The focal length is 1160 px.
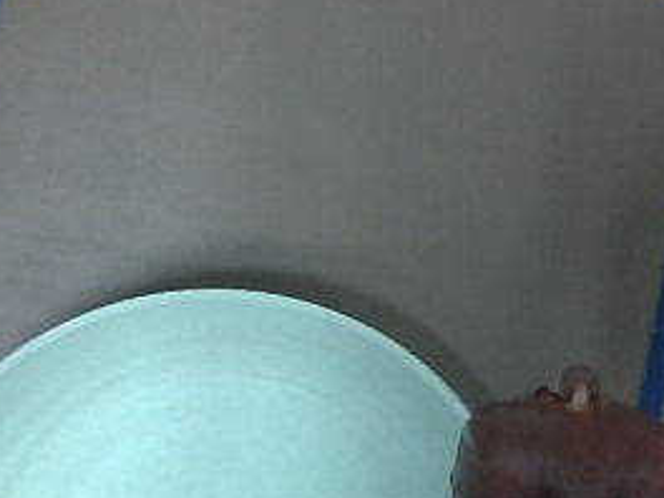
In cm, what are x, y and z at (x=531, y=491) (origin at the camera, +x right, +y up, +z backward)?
(2.7, -3.2, -15.5)

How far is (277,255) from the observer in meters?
0.393

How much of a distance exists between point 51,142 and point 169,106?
4.0 cm

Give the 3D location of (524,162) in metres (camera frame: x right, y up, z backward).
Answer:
(0.064, 0.029, -0.387)

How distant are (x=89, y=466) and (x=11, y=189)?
0.093 meters

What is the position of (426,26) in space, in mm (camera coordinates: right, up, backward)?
(31, 75, -386)

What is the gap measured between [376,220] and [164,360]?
81 millimetres

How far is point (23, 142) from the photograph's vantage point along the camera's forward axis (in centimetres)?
39.5

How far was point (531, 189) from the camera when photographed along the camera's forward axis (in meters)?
0.387

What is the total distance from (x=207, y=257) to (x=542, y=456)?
24.8cm

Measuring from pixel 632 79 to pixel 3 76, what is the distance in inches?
8.17

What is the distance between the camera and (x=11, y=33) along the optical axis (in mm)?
393

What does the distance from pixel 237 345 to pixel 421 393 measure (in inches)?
2.42

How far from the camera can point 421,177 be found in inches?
15.31

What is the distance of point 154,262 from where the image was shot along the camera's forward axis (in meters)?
0.395

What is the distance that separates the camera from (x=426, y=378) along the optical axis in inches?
14.48

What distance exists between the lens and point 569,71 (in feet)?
1.260

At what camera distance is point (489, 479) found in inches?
6.26
